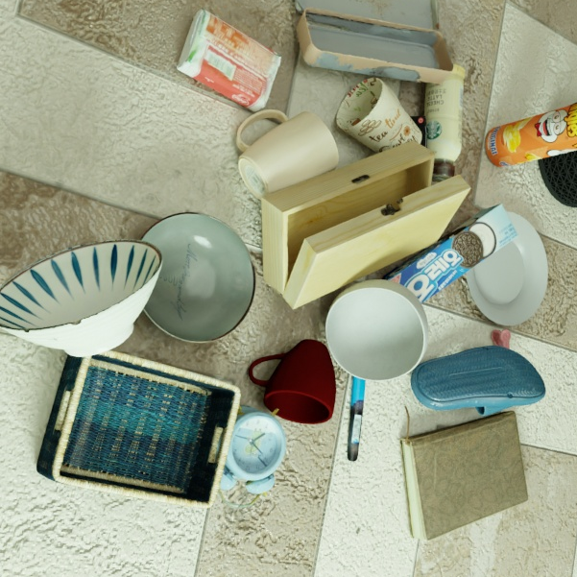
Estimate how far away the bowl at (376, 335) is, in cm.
114.4
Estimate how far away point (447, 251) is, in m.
1.202
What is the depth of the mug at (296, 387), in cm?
109.5
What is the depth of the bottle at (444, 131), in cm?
124.9
